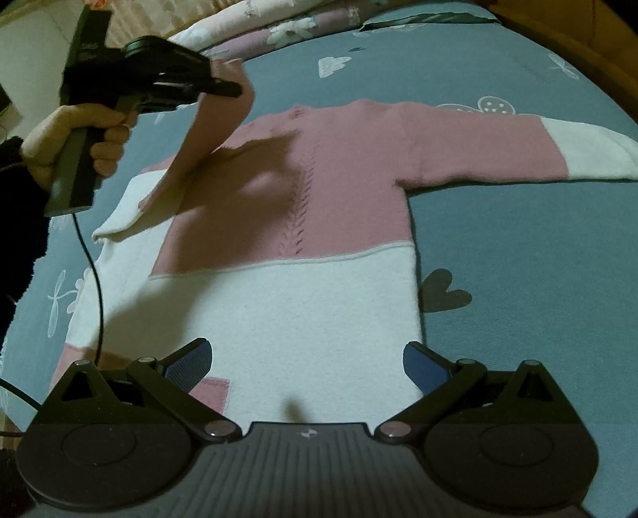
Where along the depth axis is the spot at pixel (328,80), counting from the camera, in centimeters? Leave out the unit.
44.8
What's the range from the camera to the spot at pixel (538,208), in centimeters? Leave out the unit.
20.0
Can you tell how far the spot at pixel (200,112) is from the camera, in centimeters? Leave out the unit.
26.0
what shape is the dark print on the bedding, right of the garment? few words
a heart
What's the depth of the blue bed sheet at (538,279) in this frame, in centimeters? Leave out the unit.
17.3
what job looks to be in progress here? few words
folding a sweater
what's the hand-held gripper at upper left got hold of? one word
sleeve
